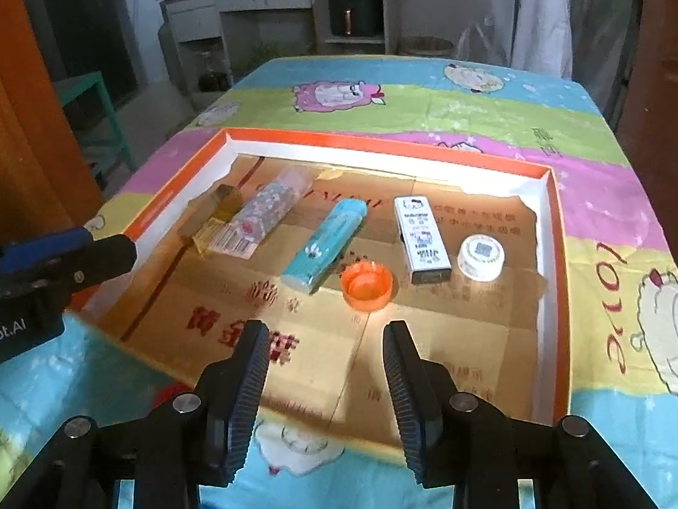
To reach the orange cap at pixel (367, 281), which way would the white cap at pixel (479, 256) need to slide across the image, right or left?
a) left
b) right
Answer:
a
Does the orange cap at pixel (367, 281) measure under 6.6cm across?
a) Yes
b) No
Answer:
a
